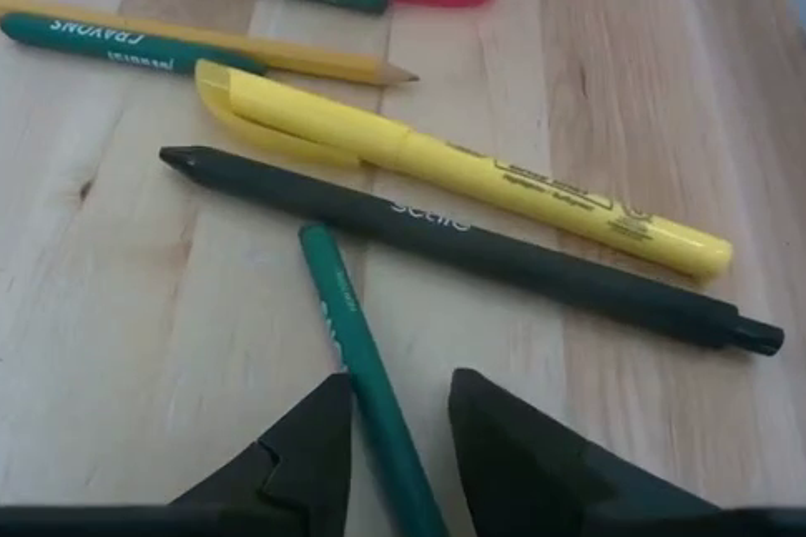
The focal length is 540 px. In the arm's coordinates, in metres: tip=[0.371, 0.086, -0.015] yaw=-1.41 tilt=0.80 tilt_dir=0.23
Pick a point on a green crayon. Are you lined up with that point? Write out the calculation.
Green crayon: pixel (343, 316)
Going straight down, the gripper lands at: (404, 394)
Offset right in the picture ~ -0.012 m
Offset up in the picture ~ 0.017 m
Picture right, in the arm's axes = (cos(yaw), sin(yaw)) = (cos(-1.41), sin(-1.41)) = (0.160, -0.987)
Picture up, in the arm's axes = (-sin(yaw), cos(yaw)) = (0.987, 0.160)
Move = offset right * picture right + offset up * picture up = -0.012 * (0.160, -0.987) + 0.017 * (0.987, 0.160) = (0.015, 0.015) m
New position = tip + move = (0.371, 0.086) + (0.015, 0.015) = (0.386, 0.101) m
Distance to move = sqrt(0.015**2 + 0.015**2) = 0.021 m
Lined up (within 0.02 m)? 0.021 >= 0.02, so no
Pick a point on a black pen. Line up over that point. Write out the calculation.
Black pen: pixel (486, 258)
Going straight down, the gripper lands at: (404, 394)
Offset right in the picture ~ 0.019 m
Offset up in the picture ~ 0.030 m
Picture right, in the arm's axes = (cos(yaw), sin(yaw)) = (cos(-1.41), sin(-1.41)) = (0.160, -0.987)
Picture up, in the arm's axes = (-sin(yaw), cos(yaw)) = (0.987, 0.160)
Move = offset right * picture right + offset up * picture up = 0.019 * (0.160, -0.987) + 0.030 * (0.987, 0.160) = (0.033, -0.014) m
New position = tip + move = (0.371, 0.086) + (0.033, -0.014) = (0.404, 0.072) m
Distance to move = sqrt(0.033**2 + (-0.014)**2) = 0.036 m
Lined up already (within 0.02 m)? 0.036 >= 0.02, so no
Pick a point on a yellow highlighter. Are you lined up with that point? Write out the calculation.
Yellow highlighter: pixel (486, 167)
Going straight down, the gripper lands at: (404, 394)
Offset right in the picture ~ 0.021 m
Offset up in the picture ~ 0.052 m
Picture right, in the arm's axes = (cos(yaw), sin(yaw)) = (cos(-1.41), sin(-1.41)) = (0.160, -0.987)
Picture up, in the arm's axes = (-sin(yaw), cos(yaw)) = (0.987, 0.160)
Move = offset right * picture right + offset up * picture up = 0.021 * (0.160, -0.987) + 0.052 * (0.987, 0.160) = (0.055, -0.012) m
New position = tip + move = (0.371, 0.086) + (0.055, -0.012) = (0.426, 0.074) m
Distance to move = sqrt(0.055**2 + (-0.012)**2) = 0.056 m
Lined up (within 0.02 m)? 0.056 >= 0.02, so no
